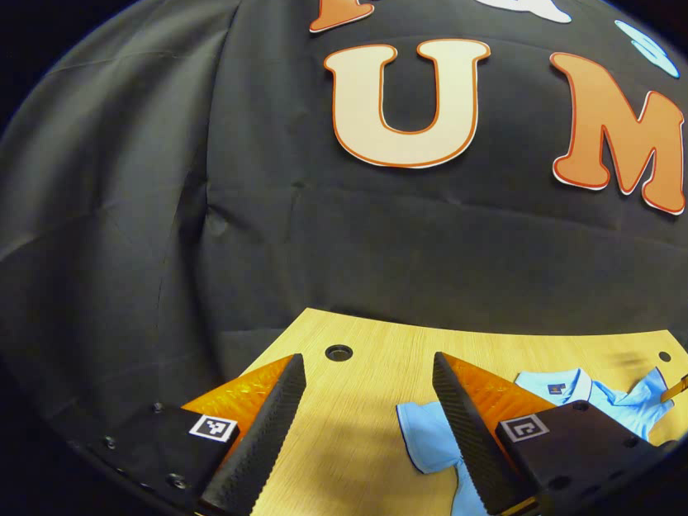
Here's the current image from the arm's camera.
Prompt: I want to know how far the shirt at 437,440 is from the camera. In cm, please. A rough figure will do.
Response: About 27 cm from the camera.

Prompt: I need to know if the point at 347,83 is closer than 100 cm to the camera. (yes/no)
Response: Yes

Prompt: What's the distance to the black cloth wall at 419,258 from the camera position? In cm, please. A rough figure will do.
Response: Close to 51 cm.

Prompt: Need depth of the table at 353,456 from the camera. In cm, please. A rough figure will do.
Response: Somewhere near 26 cm.

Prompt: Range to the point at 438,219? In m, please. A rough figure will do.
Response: Roughly 0.46 m.

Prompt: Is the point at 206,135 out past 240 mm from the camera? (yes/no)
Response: Yes

